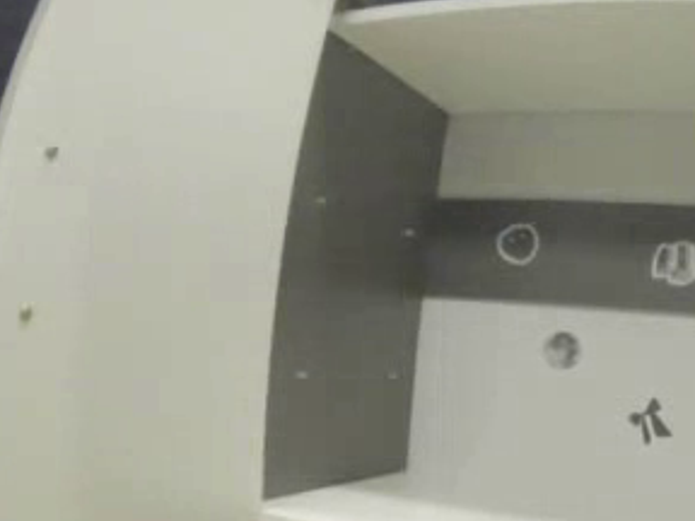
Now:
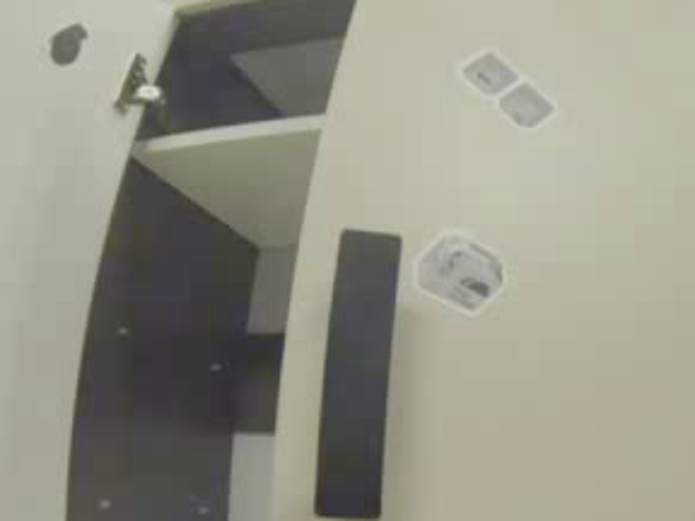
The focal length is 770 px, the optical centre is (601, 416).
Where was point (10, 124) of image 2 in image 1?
[207, 2]
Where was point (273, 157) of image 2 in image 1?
[467, 31]
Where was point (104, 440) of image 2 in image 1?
[305, 315]
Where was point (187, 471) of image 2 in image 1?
[377, 337]
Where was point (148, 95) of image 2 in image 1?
out of view
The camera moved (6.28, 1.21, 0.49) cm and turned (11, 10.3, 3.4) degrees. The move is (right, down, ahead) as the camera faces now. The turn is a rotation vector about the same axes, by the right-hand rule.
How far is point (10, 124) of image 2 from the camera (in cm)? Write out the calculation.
Match in image 1: (207, 2)
Lens distortion: too large to triangulate
Depth by eye: about 37.9 cm
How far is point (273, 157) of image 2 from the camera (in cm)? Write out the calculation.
Match in image 1: (467, 31)
Lens distortion: too large to triangulate
Depth by eye: about 56.7 cm
